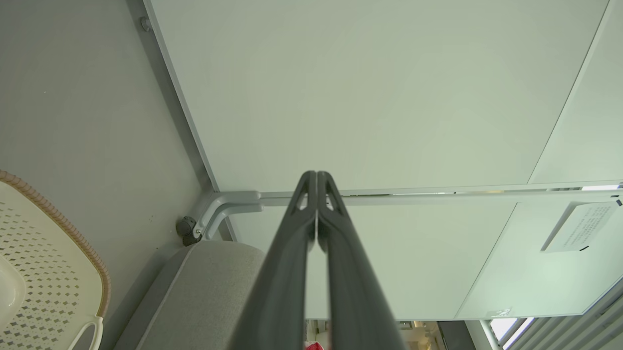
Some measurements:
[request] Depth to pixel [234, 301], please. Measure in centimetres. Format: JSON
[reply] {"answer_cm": 57.1}
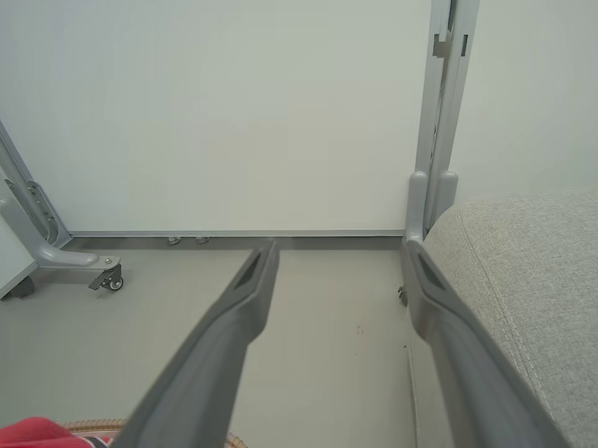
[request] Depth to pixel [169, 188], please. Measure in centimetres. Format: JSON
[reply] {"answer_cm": 78.4}
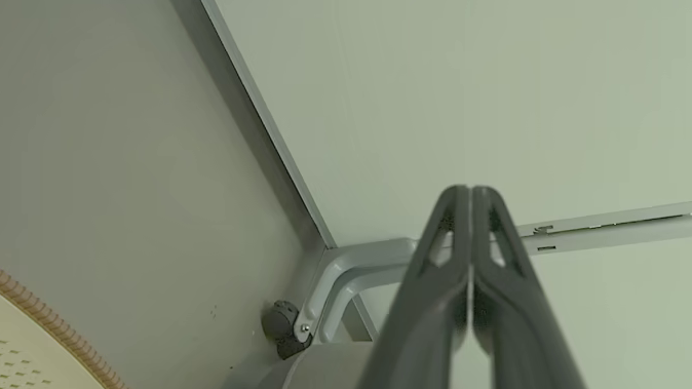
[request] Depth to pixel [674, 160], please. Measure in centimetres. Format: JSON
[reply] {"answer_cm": 73.4}
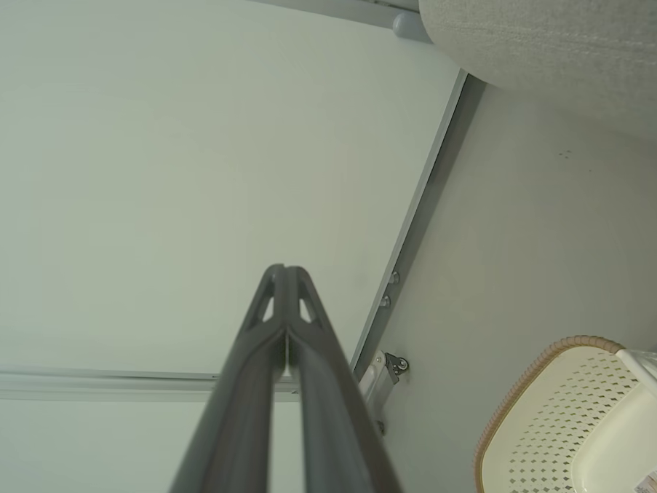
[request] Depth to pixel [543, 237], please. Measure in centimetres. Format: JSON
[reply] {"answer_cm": 63.1}
